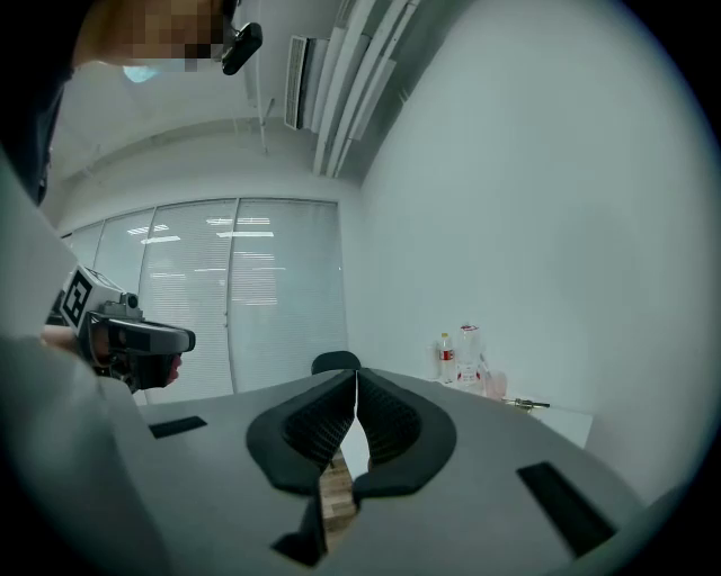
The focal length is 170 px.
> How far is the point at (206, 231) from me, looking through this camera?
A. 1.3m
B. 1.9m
A
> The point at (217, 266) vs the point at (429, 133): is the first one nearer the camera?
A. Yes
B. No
B
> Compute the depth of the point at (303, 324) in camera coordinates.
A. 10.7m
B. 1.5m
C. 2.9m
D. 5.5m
B
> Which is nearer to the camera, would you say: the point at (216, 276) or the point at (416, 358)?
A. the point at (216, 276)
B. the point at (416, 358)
B
